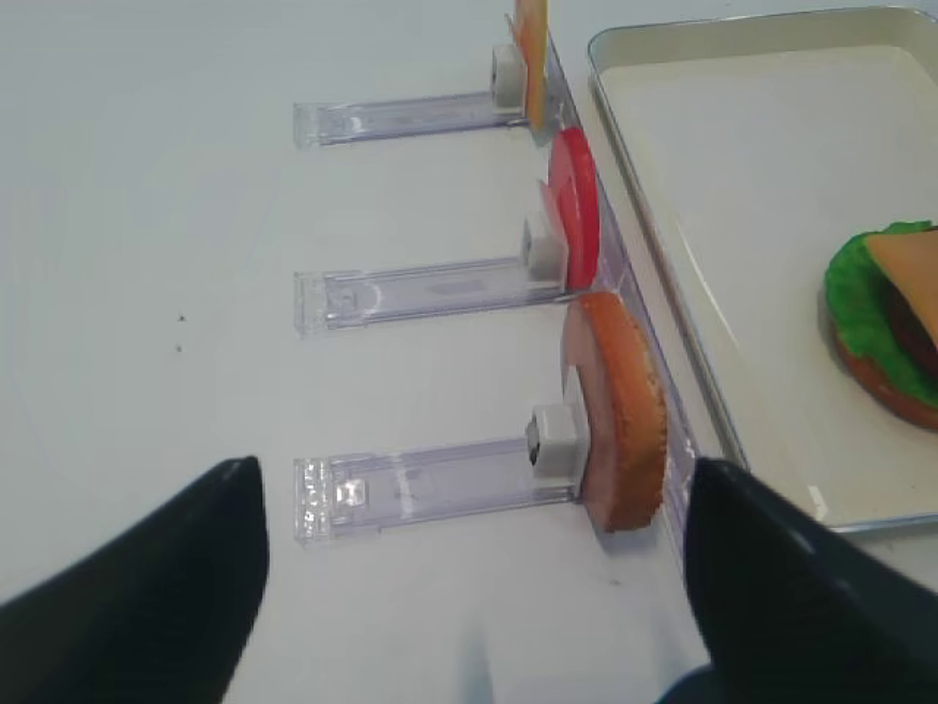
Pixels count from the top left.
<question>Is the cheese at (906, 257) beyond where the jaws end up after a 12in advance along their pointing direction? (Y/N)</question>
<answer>N</answer>
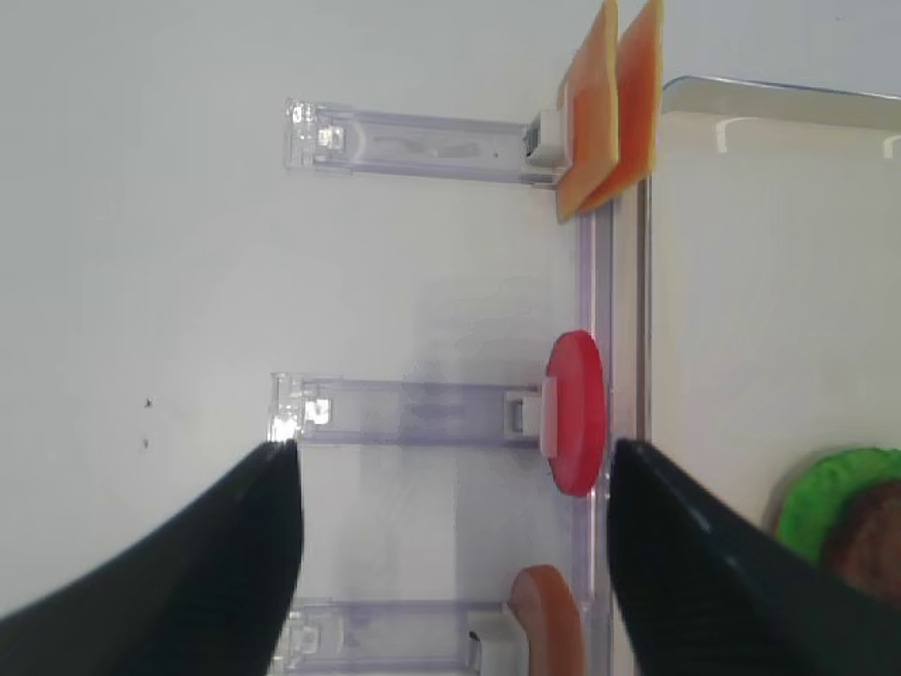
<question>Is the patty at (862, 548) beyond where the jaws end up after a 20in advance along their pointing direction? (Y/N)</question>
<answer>N</answer>
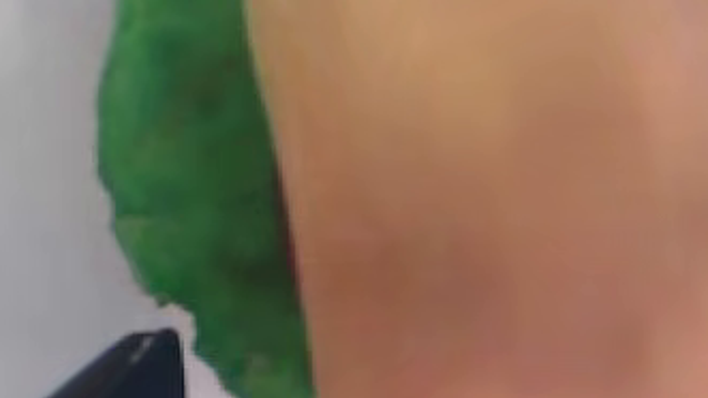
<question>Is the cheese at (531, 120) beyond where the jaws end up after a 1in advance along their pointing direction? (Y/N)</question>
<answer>Y</answer>
